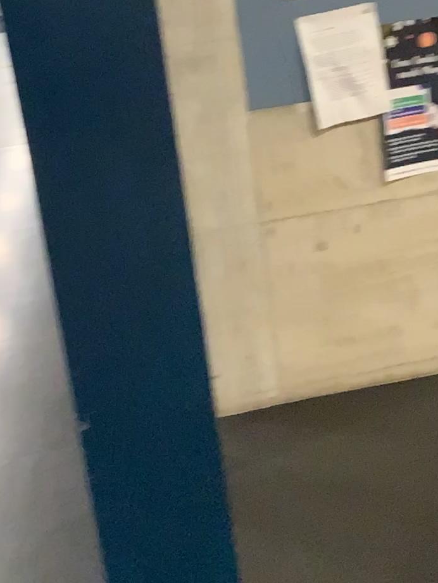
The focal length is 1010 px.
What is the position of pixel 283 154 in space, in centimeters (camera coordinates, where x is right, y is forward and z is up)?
(17, 262, 36)

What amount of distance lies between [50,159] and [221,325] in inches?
67.3

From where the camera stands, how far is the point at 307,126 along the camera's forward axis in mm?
2594

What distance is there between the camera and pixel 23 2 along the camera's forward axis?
102 centimetres

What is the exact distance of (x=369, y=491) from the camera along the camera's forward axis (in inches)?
96.0

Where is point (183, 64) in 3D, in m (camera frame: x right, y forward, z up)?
(-0.09, 2.47, 0.56)

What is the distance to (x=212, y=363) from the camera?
9.42 ft

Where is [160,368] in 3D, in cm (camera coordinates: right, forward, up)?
(-7, 121, -9)

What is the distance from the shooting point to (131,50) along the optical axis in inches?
41.7

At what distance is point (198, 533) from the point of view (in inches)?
51.1

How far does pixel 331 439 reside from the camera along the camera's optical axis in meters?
2.68

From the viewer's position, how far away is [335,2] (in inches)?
97.5

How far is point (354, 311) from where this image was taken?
2.83 meters
